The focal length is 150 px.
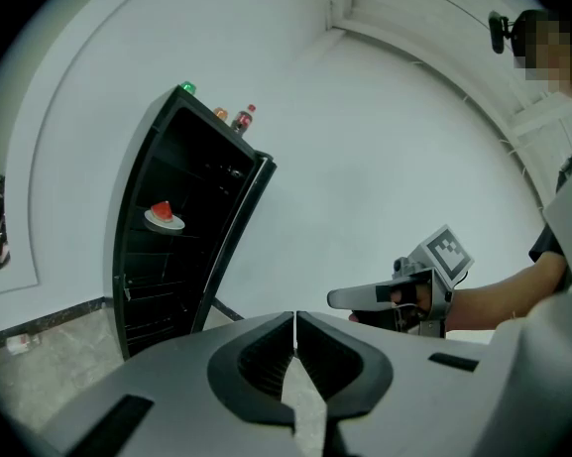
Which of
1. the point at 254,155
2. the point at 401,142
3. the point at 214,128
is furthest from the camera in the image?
the point at 401,142

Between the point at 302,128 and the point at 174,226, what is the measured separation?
0.88 metres

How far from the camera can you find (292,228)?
90.7 centimetres

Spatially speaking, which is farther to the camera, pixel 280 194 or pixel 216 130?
pixel 280 194

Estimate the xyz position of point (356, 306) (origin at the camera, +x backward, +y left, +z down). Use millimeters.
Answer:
(-162, -87, 98)

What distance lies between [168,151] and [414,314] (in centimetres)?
87.4

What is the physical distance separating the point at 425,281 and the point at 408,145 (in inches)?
39.81

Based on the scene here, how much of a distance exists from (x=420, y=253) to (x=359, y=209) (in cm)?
71.2

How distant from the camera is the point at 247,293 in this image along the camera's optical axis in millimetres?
1017

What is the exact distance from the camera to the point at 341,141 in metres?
0.81

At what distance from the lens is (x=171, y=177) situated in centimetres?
58.1

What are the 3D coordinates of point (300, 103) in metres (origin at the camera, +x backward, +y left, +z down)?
(-0.832, -0.085, -0.826)

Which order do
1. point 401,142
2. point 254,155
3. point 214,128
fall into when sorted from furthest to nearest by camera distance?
point 401,142 → point 254,155 → point 214,128

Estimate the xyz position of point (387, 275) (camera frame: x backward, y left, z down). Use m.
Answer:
(-0.788, -0.625, 0.286)

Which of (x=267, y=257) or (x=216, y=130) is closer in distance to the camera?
(x=216, y=130)

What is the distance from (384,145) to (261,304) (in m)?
1.34

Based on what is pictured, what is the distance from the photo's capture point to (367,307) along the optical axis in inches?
6.07

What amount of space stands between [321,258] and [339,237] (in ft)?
0.54

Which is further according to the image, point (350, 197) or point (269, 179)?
point (350, 197)

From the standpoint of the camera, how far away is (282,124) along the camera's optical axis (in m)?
0.87

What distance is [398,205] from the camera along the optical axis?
74.6cm

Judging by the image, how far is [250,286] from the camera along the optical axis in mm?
1005

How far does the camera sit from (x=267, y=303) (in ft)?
3.23
